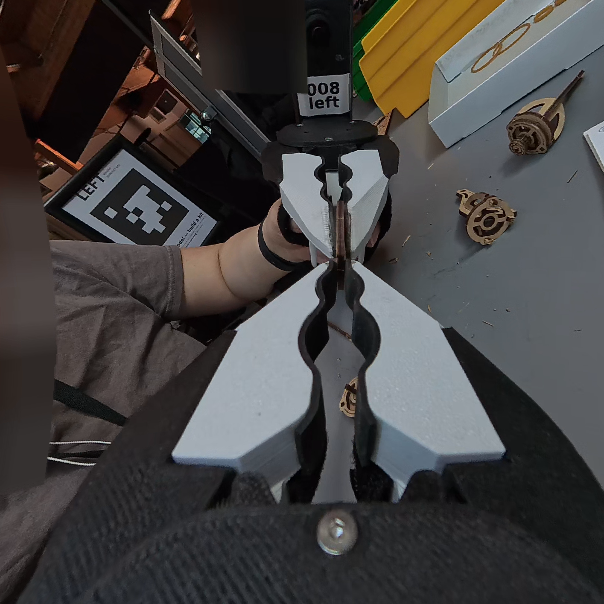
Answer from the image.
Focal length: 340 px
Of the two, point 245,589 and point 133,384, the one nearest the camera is point 245,589.
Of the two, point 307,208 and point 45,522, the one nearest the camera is point 307,208.
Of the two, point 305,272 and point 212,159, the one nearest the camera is point 305,272.
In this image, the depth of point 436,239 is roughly 26.0 cm.
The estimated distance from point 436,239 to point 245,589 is 25.7 cm.
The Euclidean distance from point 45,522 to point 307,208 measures 32.9 cm.
